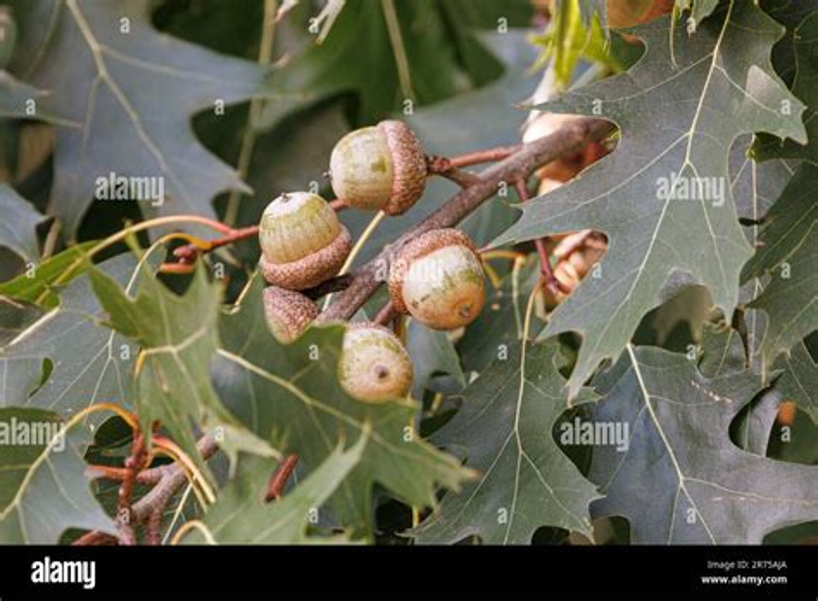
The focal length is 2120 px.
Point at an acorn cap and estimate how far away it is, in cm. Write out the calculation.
Position in the image: (404, 166)
Endpoints: (401, 121), (406, 209)
Size in the image = sqrt((406 - 401)^2 + (209 - 121)^2) = 88 px
Real size ≈ 1.7 cm
Depth = focal length * real size / size in the image = 2120 * 1.7 / 88 = 41.0 cm
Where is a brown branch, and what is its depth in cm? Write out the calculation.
Position in the image: (470, 204)
Endpoints: (318, 318), (591, 118)
Size in the image = sqrt((591 - 318)^2 + (318 - 118)^2) = 338 px
Real size ≈ 7.0 cm
Depth = focal length * real size / size in the image = 2120 * 7.0 / 338 = 43.9 cm
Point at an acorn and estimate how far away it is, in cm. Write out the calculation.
Position in the image: (439, 280)
Endpoints: (425, 234), (454, 328)
Size in the image = sqrt((454 - 425)^2 + (328 - 234)^2) = 98 px
Real size ≈ 1.9 cm
Depth = focal length * real size / size in the image = 2120 * 1.9 / 98 = 41.1 cm
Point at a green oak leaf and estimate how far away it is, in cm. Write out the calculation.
Position in the image: (323, 413)
Endpoints: (221, 328), (434, 503)
Size in the image = sqrt((434 - 221)^2 + (503 - 328)^2) = 276 px
Real size ≈ 4.8 cm
Depth = focal length * real size / size in the image = 2120 * 4.8 / 276 = 36.9 cm
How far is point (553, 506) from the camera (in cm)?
41.2
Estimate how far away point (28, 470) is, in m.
0.39
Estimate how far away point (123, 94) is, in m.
0.54
